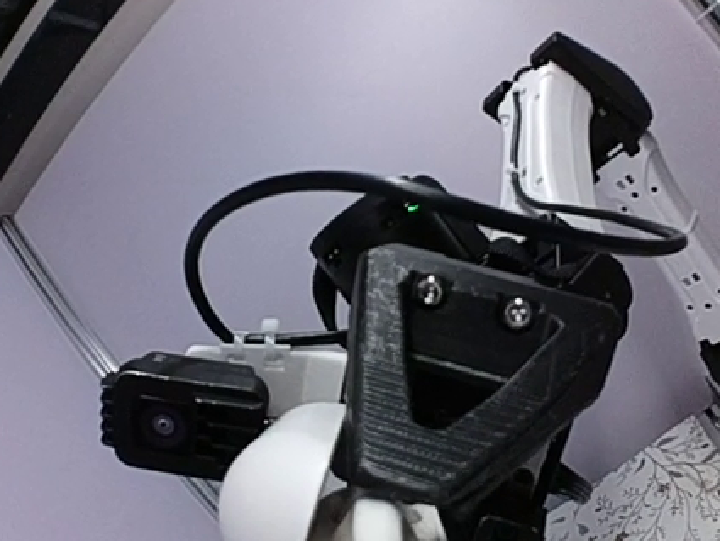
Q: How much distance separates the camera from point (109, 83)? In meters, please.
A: 0.844
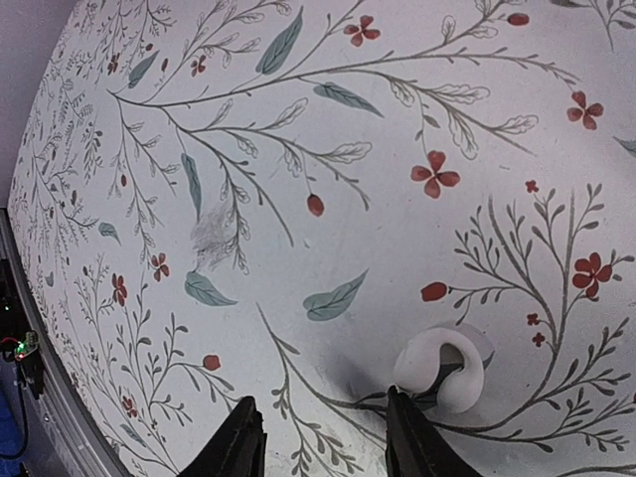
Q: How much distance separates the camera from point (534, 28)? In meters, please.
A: 0.083
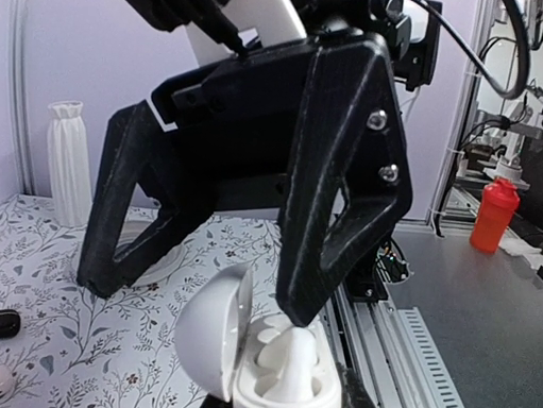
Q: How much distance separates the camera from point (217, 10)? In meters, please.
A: 0.106
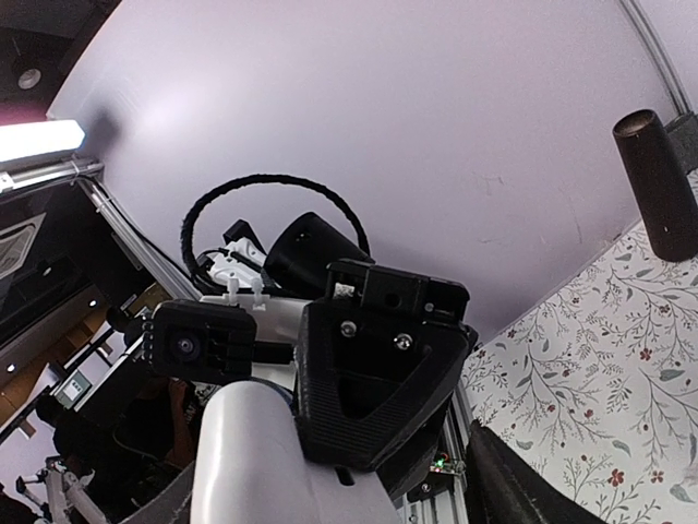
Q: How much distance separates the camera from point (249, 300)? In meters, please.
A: 0.180
